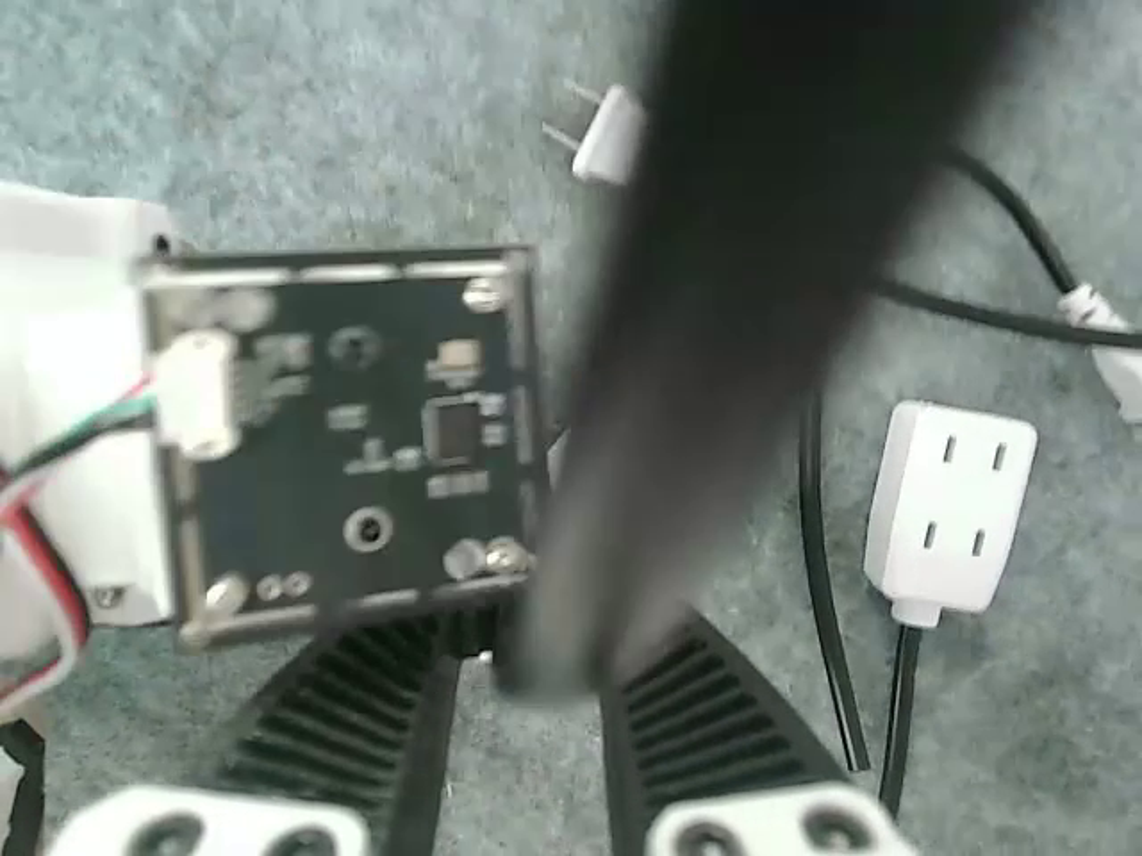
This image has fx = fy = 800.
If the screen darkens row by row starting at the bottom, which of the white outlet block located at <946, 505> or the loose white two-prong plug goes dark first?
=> The white outlet block
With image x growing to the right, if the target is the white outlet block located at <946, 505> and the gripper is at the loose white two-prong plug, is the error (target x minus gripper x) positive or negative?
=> Positive
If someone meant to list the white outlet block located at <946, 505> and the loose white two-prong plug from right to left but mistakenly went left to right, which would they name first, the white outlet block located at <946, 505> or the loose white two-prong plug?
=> The loose white two-prong plug
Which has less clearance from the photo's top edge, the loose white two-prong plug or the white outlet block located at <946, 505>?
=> The loose white two-prong plug
